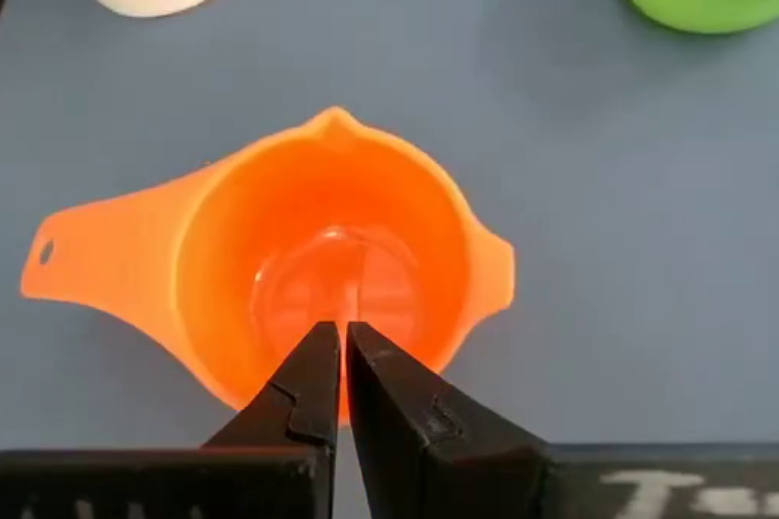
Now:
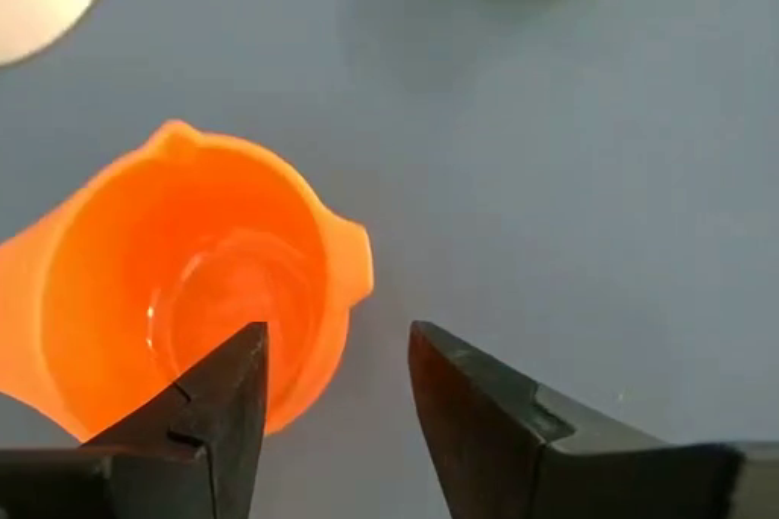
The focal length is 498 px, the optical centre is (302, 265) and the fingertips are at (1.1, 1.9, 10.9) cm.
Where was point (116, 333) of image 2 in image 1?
[227, 289]
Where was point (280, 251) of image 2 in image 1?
[395, 249]
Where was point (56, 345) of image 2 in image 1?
[184, 291]
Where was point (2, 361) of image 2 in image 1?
[131, 296]
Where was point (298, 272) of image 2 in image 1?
[407, 271]
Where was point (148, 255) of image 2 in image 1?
[277, 226]
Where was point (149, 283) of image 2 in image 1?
[265, 251]
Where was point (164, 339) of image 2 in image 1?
[266, 303]
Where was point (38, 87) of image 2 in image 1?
[176, 49]
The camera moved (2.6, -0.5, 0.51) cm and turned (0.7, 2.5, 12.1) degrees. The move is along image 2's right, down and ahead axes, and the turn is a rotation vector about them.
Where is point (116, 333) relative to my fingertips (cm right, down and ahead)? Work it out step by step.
In image 1: (227, 289)
Lens distortion: small
With the camera's turn undone = (227, 289) rotated by (-0.7, -2.5, -12.1) degrees = (212, 313)
Disparity in x = 212 - 116 = 96 px
Pixels from centre = 212 - 302 = -90 px
Depth = (focal length · move right - pixels from centre · move ahead) / disparity = (498 · 2.6 - (-90) · 0.51) / 96 = (1294.8 - (-45.9)) / 96 = 1340.7 / 96 = 14.0 cm
Right of the camera = (x - centre x) · depth / focal length = (116 - 302) · 14.0 / 498 = -5.2 cm
Down from the camera = (y - centre y) · depth / focal length = (333 - 265) · 14.0 / 498 = 1.9 cm
From the fingertips = (right, down, depth) - fingertips = (-5.2, 1.9, 14.0) - (1.1, 1.9, 10.9) = (-6.3, 0.0, 3.1) cm
Between the fingers? no
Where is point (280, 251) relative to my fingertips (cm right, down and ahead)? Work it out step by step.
In image 1: (395, 249)
Lens distortion: small
With the camera's turn undone = (395, 249) rotated by (-0.7, -2.5, -12.1) degrees = (368, 238)
Disparity in x = 368 - 280 = 88 px
Pixels from centre = 368 - 302 = 66 px
Depth = (focal length · move right - pixels from centre · move ahead) / disparity = (498 · 2.6 - 66 · 0.51) / 88 = (1294.8 - 33.66) / 88 = 1261.14 / 88 = 14.3 cm
Right of the camera = (x - centre x) · depth / focal length = (280 - 302) · 14.3 / 498 = -0.6 cm
Down from the camera = (y - centre y) · depth / focal length = (251 - 265) · 14.3 / 498 = -0.4 cm
From the fingertips = (right, down, depth) - fingertips = (-0.6, -0.4, 14.3) - (1.1, 1.9, 10.9) = (-1.7, -2.3, 3.4) cm
Between the fingers? no
